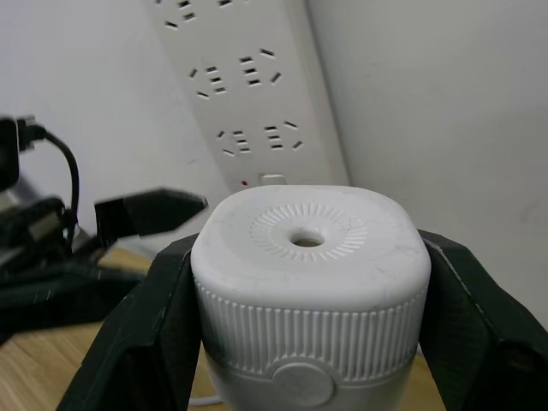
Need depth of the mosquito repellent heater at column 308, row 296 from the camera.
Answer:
6.4 centimeters
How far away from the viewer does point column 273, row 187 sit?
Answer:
11.4 centimeters
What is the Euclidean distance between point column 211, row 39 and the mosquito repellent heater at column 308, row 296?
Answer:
17.2 centimeters
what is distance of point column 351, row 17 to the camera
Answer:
17.0 centimeters
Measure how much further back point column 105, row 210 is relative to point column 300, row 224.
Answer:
10.3 centimeters
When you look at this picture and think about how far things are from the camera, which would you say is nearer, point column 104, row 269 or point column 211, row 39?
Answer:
point column 104, row 269
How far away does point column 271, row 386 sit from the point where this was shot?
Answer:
7.2 centimeters
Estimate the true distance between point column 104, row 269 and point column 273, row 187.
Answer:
7.1 centimeters
